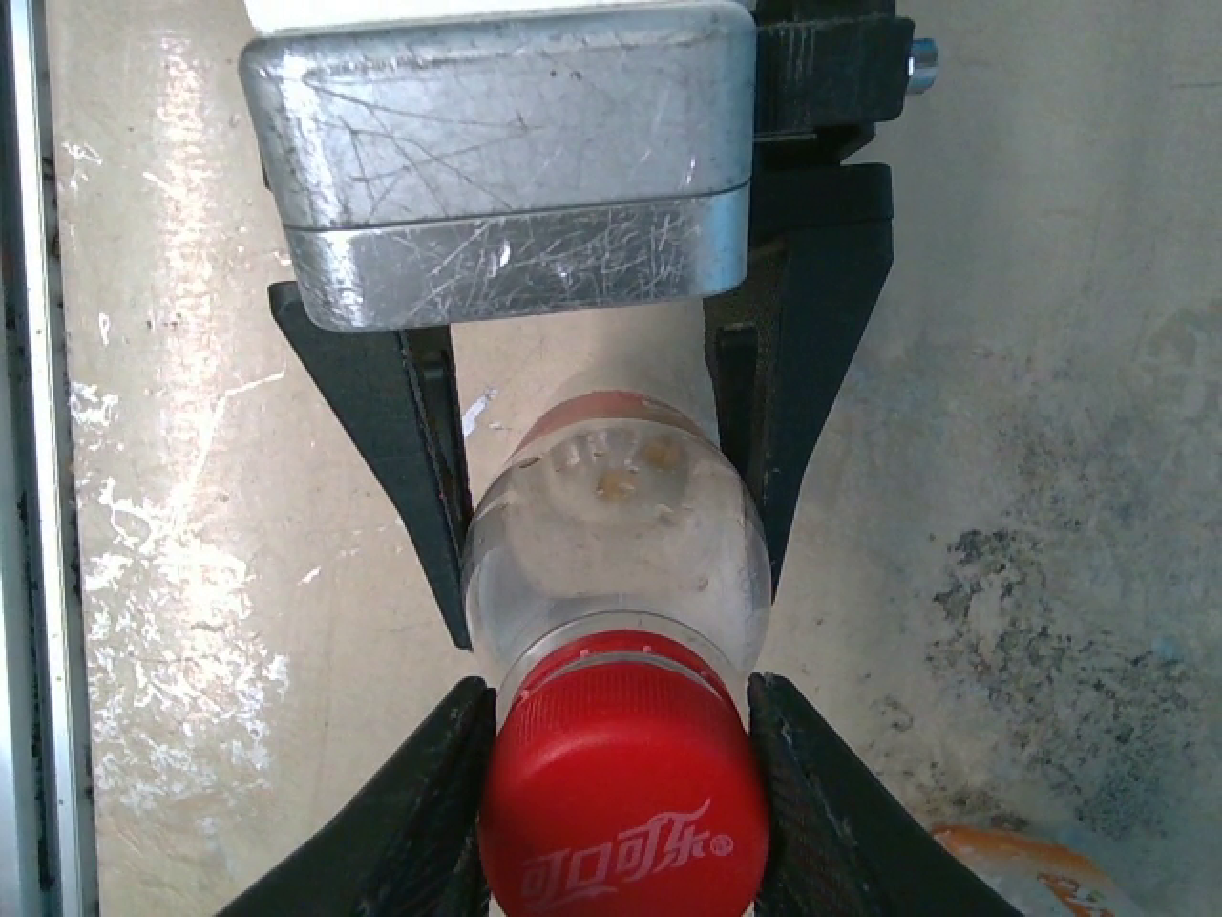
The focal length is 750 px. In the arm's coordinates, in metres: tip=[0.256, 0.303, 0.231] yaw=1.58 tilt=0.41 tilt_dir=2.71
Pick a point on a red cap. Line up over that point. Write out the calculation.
Red cap: pixel (623, 803)
Where the gripper would land: (622, 709)
Error right in the picture ~ -0.004 m
Error up in the picture ~ -0.002 m
Picture right, in the arm's axes = (cos(yaw), sin(yaw)) = (cos(1.58), sin(1.58)) = (-0.009, 1.000)
Picture up, in the arm's axes = (-sin(yaw), cos(yaw)) = (-1.000, -0.009)
Move = error right * picture right + error up * picture up = -0.004 * (-0.009, 1.000) + (-0.002) * (-1.000, -0.009) = (0.002, -0.004) m
New position = tip + move = (0.256, 0.303) + (0.002, -0.004) = (0.258, 0.299) m
Length of the move = sqrt(0.002**2 + (-0.004)**2) = 0.004 m
Lined up before moving (within 0.02 m)? 0.004 < 0.02, so yes
